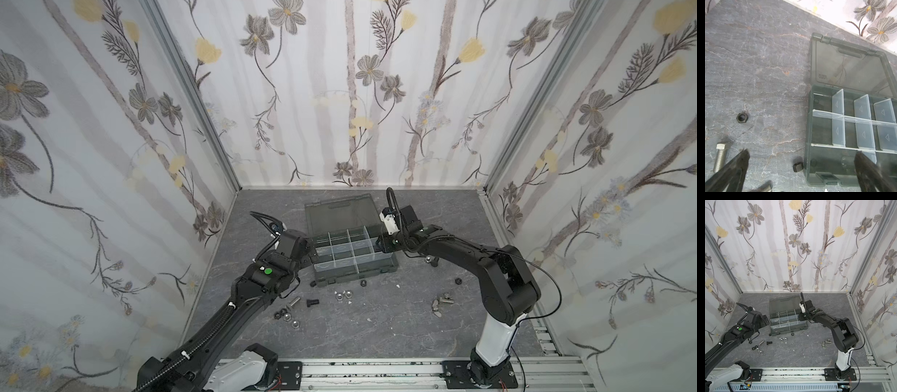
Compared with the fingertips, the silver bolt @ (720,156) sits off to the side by 0.154 m to the left.
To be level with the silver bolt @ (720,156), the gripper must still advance 0.076 m.
